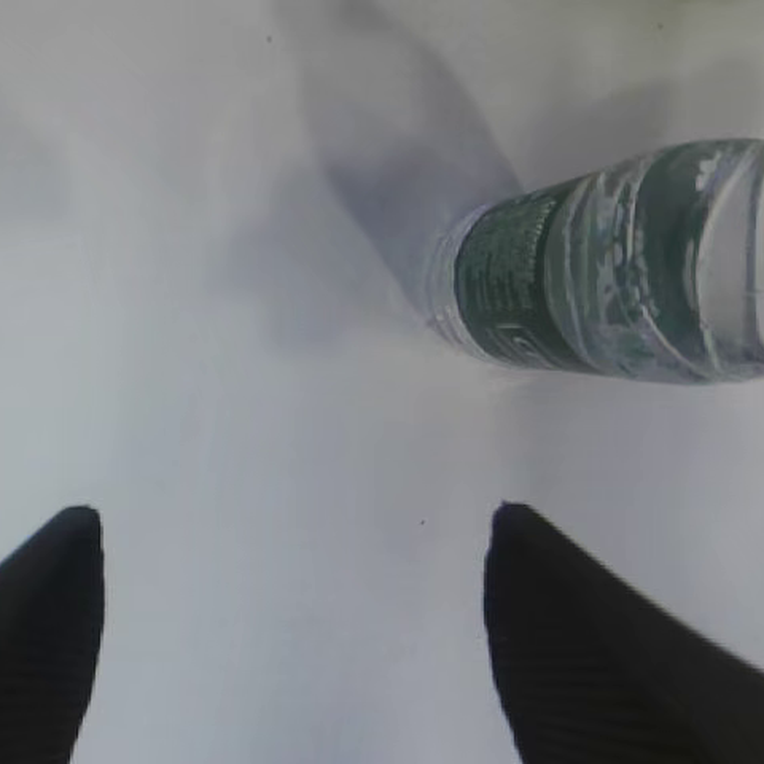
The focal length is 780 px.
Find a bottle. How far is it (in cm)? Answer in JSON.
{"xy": [643, 269], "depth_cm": 17.3}
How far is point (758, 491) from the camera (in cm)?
31.1
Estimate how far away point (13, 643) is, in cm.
8.5
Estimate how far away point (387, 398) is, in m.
0.28
